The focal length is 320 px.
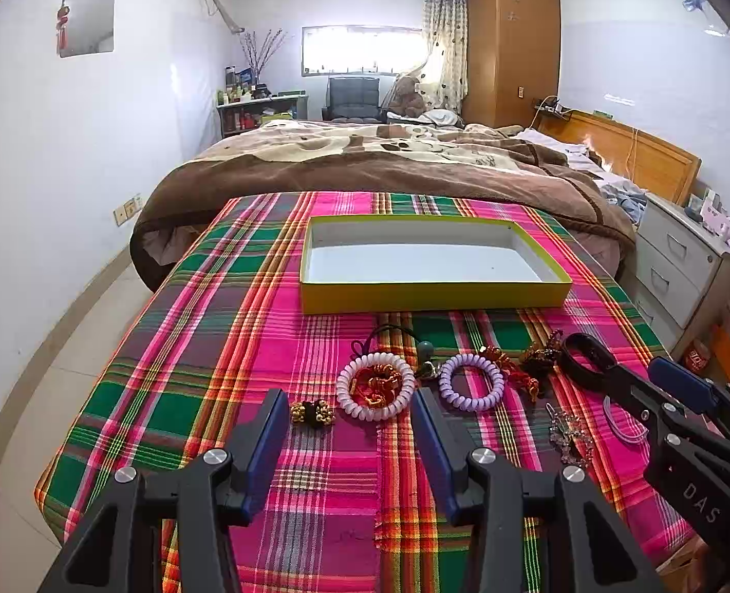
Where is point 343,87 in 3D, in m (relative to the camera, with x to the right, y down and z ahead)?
(-0.171, -1.932, 2.445)

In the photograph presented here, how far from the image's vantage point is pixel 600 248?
2.787ft

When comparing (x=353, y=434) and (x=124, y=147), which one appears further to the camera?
(x=124, y=147)

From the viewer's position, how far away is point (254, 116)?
237.9 cm

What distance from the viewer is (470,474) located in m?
0.072

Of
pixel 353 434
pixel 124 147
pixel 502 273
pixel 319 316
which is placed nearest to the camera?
pixel 353 434

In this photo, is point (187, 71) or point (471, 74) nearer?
point (187, 71)

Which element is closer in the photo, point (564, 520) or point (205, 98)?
point (564, 520)

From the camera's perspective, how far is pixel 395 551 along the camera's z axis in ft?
0.416

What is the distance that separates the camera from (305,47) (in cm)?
228.4

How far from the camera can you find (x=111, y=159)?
3.668ft

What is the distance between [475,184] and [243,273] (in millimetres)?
774

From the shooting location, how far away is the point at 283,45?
2229 millimetres

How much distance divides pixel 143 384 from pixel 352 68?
3.215 metres

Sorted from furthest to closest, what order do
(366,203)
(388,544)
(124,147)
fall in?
(124,147)
(366,203)
(388,544)

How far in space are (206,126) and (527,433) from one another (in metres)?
2.774

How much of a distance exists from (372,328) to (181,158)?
2235 mm

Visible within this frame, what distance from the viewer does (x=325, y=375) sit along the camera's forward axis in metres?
0.229

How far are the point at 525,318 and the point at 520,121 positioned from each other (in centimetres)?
238.3

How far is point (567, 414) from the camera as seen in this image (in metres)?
0.198

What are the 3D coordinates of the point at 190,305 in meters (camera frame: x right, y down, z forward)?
(-0.176, 0.007, 0.285)

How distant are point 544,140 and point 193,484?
220.5cm

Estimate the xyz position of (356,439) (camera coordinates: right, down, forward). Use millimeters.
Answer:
(-5, 91, 187)
